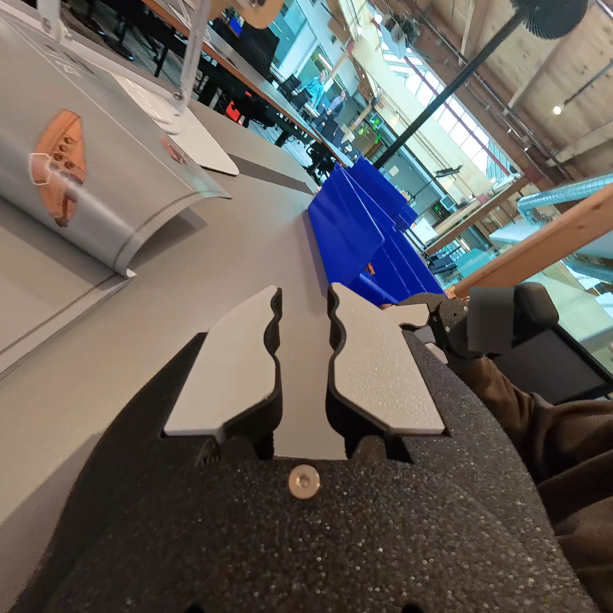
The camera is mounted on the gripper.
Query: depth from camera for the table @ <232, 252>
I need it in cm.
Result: It's about 25.9 centimetres away.
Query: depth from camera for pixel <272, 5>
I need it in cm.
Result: It's about 35.0 centimetres away.
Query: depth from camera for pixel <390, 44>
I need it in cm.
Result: It's about 486.8 centimetres away.
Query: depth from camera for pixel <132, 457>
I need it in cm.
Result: It's about 5.7 centimetres away.
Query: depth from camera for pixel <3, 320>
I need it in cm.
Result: It's about 10.5 centimetres away.
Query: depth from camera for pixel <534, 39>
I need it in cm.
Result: It's about 330.3 centimetres away.
